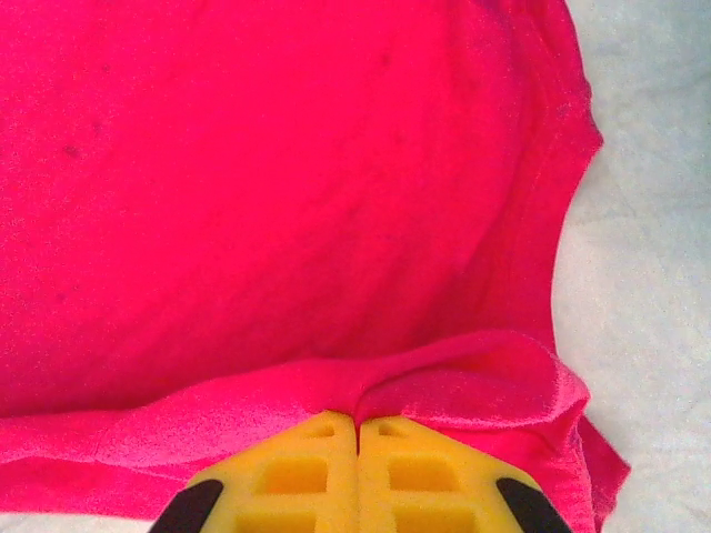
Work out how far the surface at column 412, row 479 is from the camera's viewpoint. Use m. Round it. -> 0.07 m
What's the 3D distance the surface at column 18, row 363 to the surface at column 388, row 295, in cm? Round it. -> 23 cm
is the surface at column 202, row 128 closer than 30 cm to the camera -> yes
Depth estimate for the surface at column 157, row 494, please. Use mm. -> 245 mm
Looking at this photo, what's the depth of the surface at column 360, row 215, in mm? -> 220 mm
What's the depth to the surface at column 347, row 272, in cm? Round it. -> 22 cm
